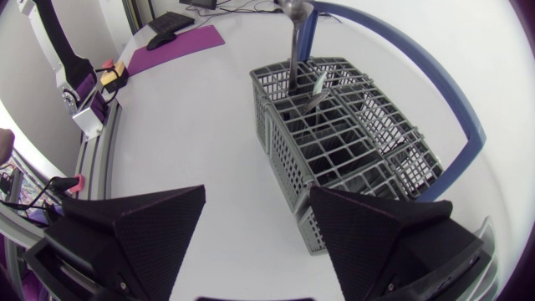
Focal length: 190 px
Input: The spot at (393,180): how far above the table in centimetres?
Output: approximately 12.1 centimetres
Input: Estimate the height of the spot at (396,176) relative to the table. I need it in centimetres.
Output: approximately 12.2 centimetres
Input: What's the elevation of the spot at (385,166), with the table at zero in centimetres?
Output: approximately 12.1 centimetres
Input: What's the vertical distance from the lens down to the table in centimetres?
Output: approximately 24.8 centimetres
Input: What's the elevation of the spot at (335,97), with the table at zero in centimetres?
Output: approximately 12.1 centimetres
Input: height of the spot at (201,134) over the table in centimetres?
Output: approximately 0.0 centimetres
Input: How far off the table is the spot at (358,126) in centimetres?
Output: approximately 12.2 centimetres
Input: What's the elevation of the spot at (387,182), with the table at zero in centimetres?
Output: approximately 12.0 centimetres
